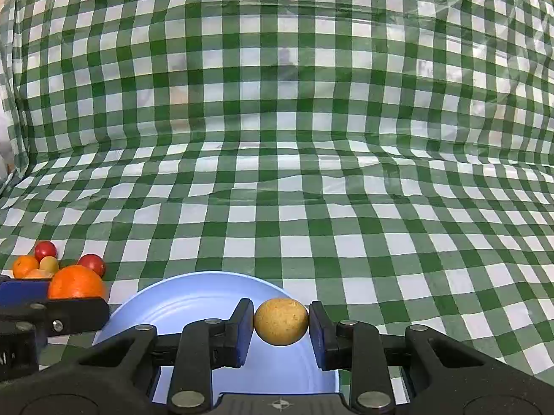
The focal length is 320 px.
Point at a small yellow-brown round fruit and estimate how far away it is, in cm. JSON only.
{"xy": [281, 320], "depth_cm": 12.5}
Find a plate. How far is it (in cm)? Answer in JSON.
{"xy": [183, 305], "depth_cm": 27.7}
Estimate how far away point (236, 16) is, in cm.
42.1
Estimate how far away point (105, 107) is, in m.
0.475
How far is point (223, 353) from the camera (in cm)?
9.3
